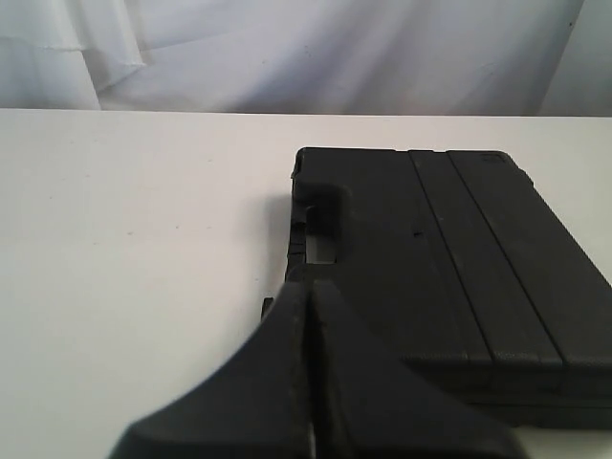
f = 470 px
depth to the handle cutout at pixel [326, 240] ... 44 cm
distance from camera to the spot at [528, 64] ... 84 cm
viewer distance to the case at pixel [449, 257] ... 33 cm
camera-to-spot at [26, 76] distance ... 79 cm
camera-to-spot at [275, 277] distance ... 40 cm
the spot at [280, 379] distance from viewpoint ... 7 cm
